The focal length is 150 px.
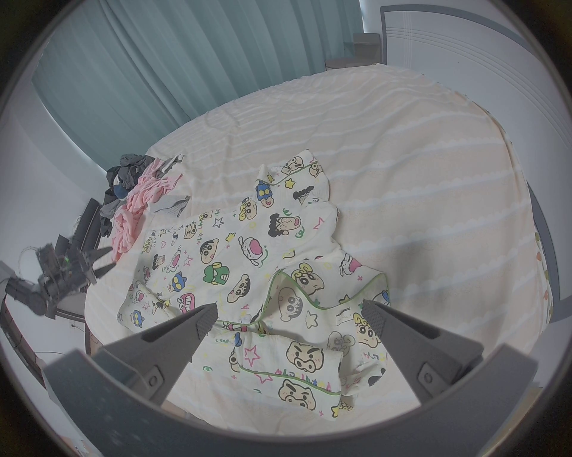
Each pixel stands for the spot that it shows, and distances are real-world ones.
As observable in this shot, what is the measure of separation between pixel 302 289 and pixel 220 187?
0.331 meters

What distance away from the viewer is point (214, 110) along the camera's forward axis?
2.693 ft

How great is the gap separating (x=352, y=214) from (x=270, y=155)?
0.269m

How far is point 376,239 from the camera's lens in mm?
217

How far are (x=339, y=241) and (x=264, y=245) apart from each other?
125mm

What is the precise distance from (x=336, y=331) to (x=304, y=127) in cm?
49.4

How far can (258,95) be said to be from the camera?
70.6 cm

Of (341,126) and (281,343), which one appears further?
(341,126)

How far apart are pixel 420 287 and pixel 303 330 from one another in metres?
0.177

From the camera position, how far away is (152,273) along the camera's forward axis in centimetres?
32.0

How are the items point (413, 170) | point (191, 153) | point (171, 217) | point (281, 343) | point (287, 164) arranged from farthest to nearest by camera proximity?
point (191, 153)
point (171, 217)
point (287, 164)
point (413, 170)
point (281, 343)

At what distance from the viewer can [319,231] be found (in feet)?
0.681

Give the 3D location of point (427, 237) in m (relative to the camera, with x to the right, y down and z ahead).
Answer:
(0.220, 0.014, 0.185)

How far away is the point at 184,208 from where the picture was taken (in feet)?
1.273

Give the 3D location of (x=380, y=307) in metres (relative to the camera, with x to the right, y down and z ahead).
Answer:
(0.053, 0.043, 0.071)

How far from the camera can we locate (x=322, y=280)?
181 mm

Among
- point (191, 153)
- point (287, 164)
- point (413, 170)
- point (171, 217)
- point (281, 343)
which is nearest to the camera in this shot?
point (281, 343)

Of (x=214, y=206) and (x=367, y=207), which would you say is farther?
(x=214, y=206)

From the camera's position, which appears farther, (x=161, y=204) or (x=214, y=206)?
(x=161, y=204)

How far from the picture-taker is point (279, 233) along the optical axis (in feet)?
0.885

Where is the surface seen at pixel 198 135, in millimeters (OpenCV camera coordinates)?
(-447, -481, 652)

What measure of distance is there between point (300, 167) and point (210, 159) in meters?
0.348

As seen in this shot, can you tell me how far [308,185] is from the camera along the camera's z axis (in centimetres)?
30.0
